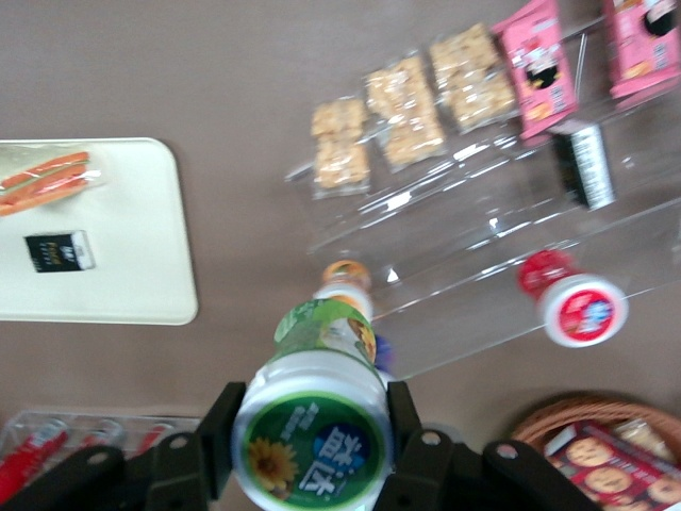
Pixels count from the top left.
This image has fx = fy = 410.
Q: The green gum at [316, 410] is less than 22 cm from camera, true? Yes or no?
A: Yes
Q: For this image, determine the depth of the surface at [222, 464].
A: 11.8 cm
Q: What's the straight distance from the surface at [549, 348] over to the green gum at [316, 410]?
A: 54.2 cm
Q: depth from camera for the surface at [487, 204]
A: 51.3 cm
